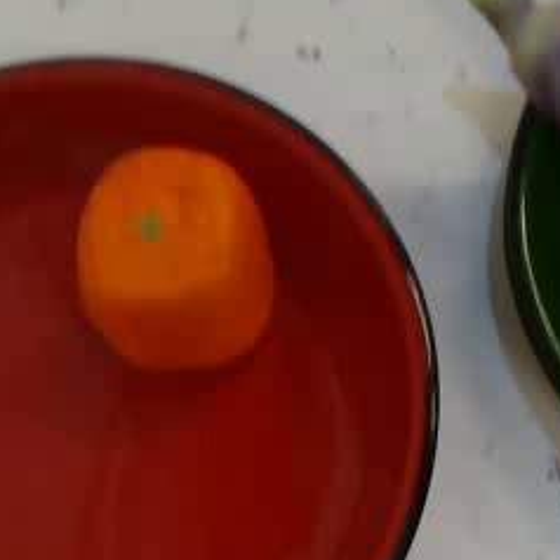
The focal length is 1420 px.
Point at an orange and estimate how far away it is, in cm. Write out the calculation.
Pixel: (175, 257)
Opposite edges: (176, 149), (176, 368)
Apparent span = 368 - 149 = 219 px
Actual span: about 6.9 cm
Distance from the camera = focal length * actual span / apparent span = 1420 * 6.9 / 219 = 44.7 cm
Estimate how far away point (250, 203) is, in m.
0.45
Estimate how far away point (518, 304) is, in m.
0.43
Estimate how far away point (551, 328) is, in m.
0.43
